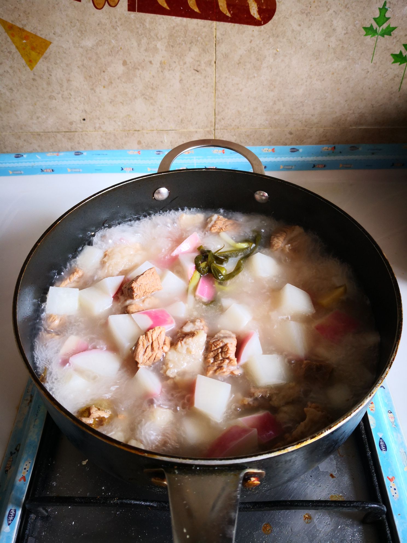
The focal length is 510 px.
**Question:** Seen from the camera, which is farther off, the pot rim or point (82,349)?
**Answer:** point (82,349)

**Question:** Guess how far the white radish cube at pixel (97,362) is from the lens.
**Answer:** 46.2 centimeters

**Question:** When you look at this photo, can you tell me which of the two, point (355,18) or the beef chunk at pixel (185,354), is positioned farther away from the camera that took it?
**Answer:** point (355,18)

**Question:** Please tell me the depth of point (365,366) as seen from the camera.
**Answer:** 46.0 centimeters

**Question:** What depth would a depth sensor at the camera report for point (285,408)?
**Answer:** 43.3 centimeters

